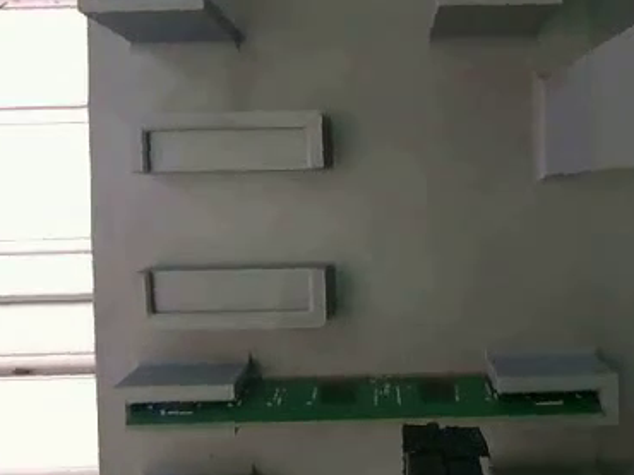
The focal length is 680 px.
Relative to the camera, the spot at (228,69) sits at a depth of 21 cm.
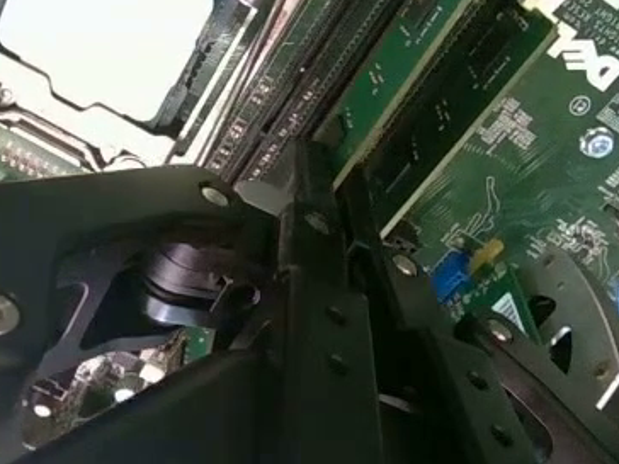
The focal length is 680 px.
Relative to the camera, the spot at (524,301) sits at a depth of 16 cm.
